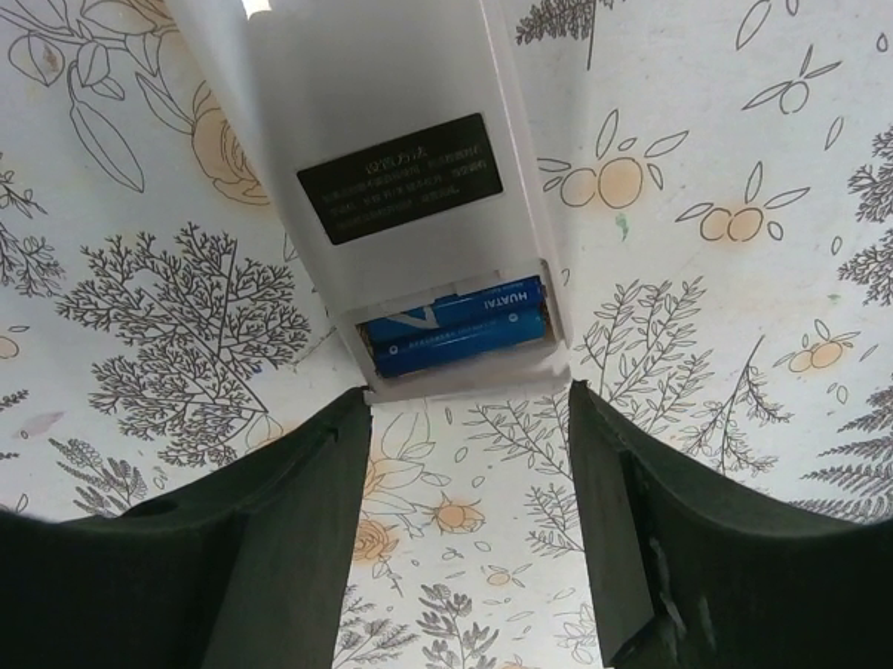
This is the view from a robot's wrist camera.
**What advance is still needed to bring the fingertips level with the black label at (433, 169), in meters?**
0.014 meters

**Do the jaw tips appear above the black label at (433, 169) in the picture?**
No

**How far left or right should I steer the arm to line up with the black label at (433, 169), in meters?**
Left 0.007 meters

